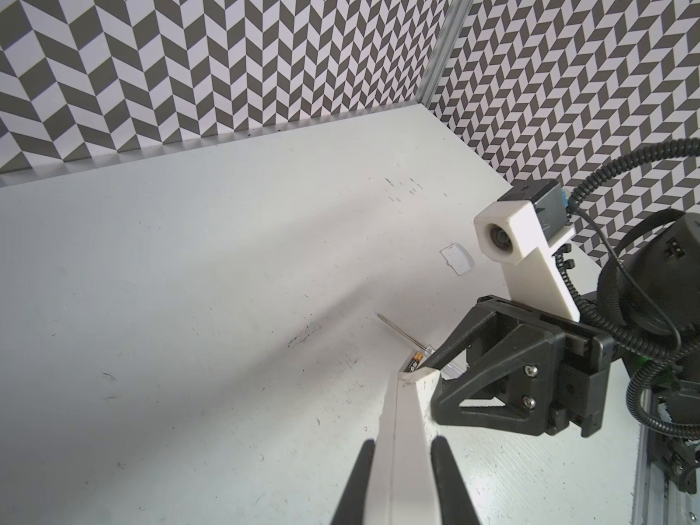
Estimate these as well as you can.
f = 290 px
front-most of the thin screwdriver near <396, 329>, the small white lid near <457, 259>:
the thin screwdriver
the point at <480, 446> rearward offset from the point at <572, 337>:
13.5 centimeters
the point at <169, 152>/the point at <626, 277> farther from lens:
the point at <169, 152>
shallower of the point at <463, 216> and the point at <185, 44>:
the point at <185, 44>
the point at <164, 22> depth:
37.6 centimeters
